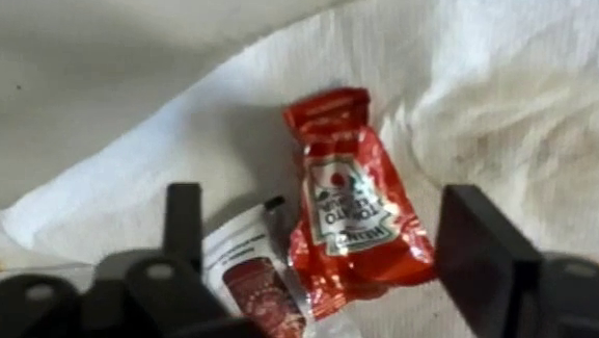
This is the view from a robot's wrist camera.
how far is it point <274, 79> to point <483, 278>
Answer in cm. Digits only.
Answer: 7.7
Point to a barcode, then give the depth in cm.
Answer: Not in frame
At which pixel can you see the glossy red foil tomato sachet, and how far away, in cm?
Answer: <357, 223>, 21.6 centimetres
What is the distance between the camera and the silver-white foil packet? Answer in cm. Digits only.
Answer: 23.5
i need the depth for point <10, 242>
Answer in cm. Digits only.
Answer: 22.1
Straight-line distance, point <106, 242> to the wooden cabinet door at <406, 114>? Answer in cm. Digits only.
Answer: Not visible
